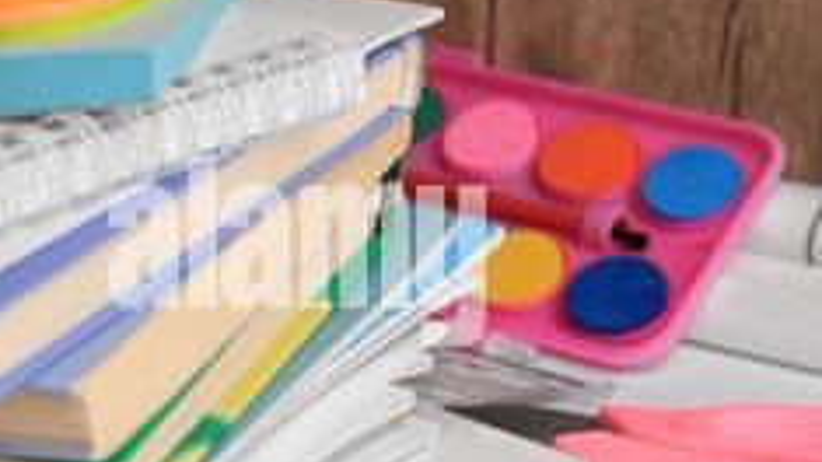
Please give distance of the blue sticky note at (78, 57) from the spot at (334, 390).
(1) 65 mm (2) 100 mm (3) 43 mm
2
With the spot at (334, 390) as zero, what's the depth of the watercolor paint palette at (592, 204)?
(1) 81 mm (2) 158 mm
2
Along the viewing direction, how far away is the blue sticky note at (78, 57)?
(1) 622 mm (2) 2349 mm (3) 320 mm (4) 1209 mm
1
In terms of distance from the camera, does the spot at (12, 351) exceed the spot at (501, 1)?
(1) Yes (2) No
2
